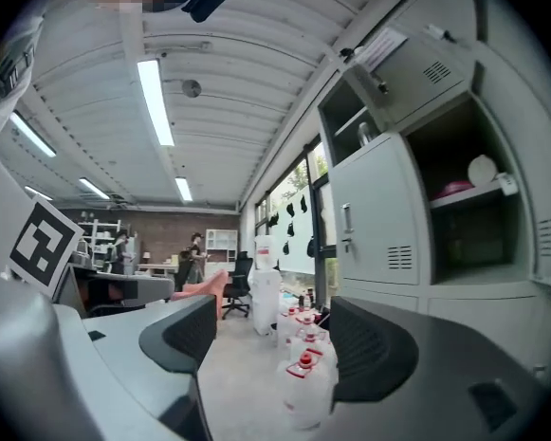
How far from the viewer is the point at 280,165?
96.10 inches

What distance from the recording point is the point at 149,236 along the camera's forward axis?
3433 millimetres

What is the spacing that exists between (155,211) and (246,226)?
2.957 metres

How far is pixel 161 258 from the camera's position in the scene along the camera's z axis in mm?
3442

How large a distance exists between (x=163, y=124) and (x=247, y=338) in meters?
2.715

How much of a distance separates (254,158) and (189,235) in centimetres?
304.7

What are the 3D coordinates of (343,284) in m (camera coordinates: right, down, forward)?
(0.247, 0.227, 0.462)

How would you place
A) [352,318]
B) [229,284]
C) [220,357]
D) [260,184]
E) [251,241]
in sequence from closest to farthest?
1. [352,318]
2. [220,357]
3. [229,284]
4. [260,184]
5. [251,241]

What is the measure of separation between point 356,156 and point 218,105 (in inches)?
73.94

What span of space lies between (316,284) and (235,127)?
234.9 cm

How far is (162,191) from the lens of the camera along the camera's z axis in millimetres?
3261

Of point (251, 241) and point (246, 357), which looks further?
point (251, 241)

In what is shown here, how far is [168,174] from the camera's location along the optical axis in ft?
7.988

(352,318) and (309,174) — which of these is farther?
(309,174)

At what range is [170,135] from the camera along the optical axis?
1.401 m

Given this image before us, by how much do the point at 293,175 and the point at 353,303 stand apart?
2477mm

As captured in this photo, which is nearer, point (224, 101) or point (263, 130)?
point (224, 101)

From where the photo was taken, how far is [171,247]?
11.945 feet

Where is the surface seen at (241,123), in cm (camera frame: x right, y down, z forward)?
(-47.9, -138.9, 181.4)

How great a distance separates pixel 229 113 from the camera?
161.5 cm

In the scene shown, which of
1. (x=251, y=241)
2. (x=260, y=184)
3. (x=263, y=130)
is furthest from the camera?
(x=251, y=241)

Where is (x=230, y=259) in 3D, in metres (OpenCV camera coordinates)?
(-1.368, 1.191, 4.184)

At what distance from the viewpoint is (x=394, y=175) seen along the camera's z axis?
331 mm
